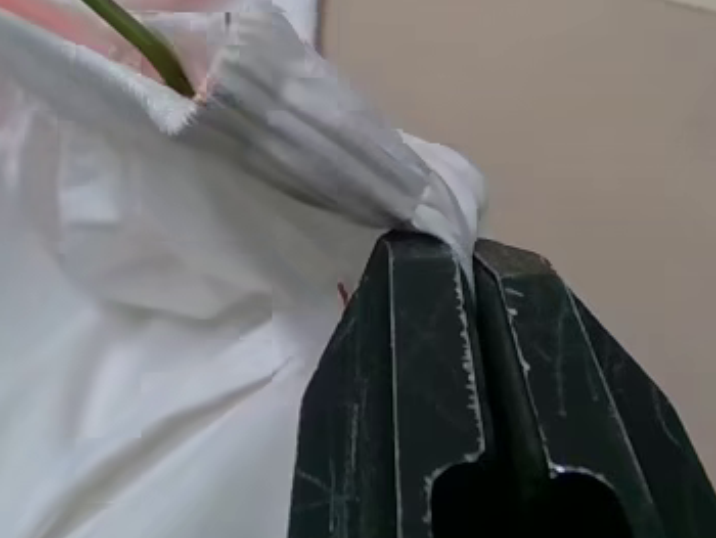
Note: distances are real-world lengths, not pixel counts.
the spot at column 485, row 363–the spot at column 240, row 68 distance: 1.6 inches
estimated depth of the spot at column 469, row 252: 3.2 inches
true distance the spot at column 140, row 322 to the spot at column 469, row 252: 5.7 inches
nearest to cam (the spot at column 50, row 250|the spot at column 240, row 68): the spot at column 240, row 68
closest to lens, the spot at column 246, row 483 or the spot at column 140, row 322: the spot at column 246, row 483
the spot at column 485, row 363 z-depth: 2.8 inches
